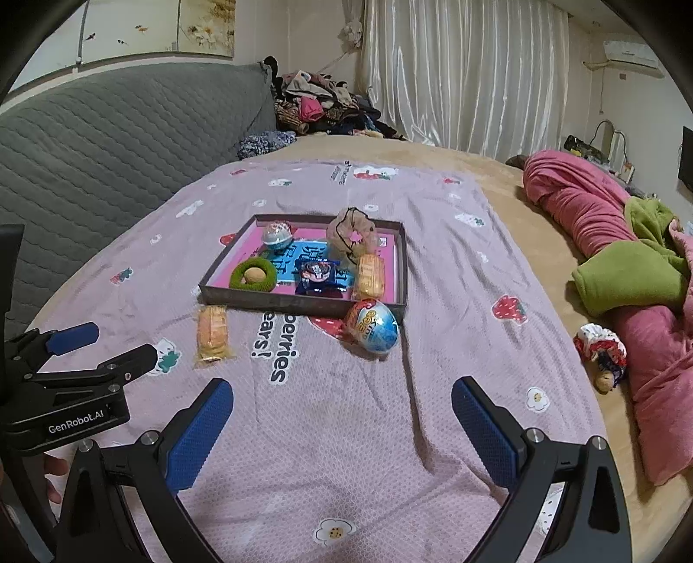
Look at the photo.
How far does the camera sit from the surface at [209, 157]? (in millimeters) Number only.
937
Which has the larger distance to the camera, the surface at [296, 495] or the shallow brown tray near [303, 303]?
shallow brown tray near [303, 303]
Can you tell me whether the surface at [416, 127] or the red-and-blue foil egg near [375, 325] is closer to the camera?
red-and-blue foil egg near [375, 325]
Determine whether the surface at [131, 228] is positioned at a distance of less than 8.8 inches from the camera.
no
